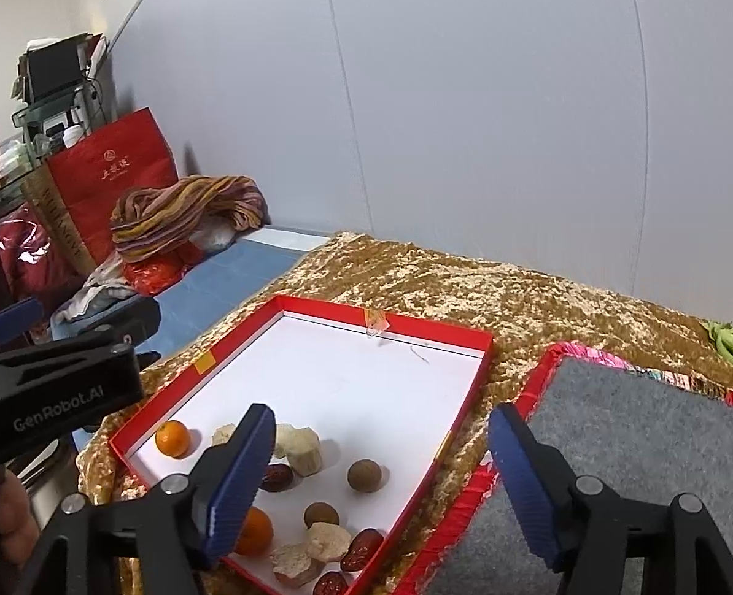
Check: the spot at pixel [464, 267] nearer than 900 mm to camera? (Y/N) Y.
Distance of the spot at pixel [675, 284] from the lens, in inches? 12.3 in.
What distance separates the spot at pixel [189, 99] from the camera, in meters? 0.749 m.
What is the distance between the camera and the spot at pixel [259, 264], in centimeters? 60.7 cm.
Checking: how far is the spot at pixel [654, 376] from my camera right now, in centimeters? 24.5 cm.
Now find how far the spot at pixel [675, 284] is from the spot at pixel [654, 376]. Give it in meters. 0.143 m.
